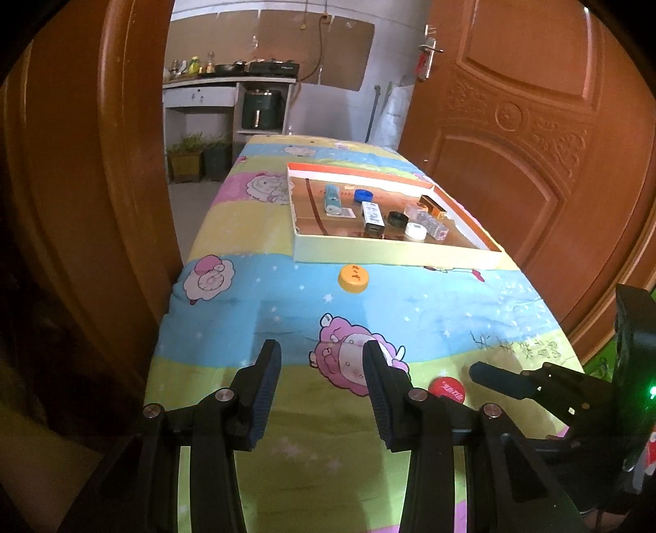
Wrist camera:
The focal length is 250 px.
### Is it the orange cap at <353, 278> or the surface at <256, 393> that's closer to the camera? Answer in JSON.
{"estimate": "surface at <256, 393>"}

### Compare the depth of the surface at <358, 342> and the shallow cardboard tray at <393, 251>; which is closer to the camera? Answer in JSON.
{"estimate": "surface at <358, 342>"}

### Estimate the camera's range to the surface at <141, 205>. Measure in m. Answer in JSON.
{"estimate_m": 0.139}

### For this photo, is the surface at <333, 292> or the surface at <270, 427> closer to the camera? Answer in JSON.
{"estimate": "surface at <270, 427>"}

